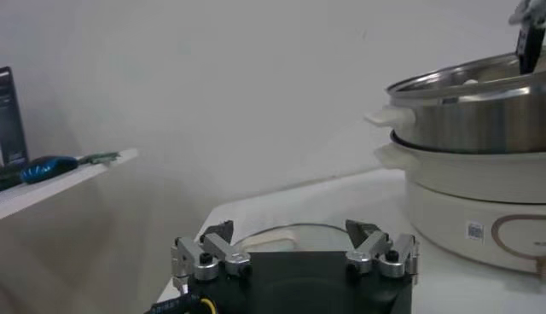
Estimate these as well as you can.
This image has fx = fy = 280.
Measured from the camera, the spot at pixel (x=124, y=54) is 690 mm away.
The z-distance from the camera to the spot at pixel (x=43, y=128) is 756 mm.
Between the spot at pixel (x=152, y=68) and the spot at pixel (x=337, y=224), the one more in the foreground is the spot at pixel (x=337, y=224).
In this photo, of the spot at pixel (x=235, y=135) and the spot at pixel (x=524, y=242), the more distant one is the spot at pixel (x=235, y=135).
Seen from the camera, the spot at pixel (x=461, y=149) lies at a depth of 298 mm.
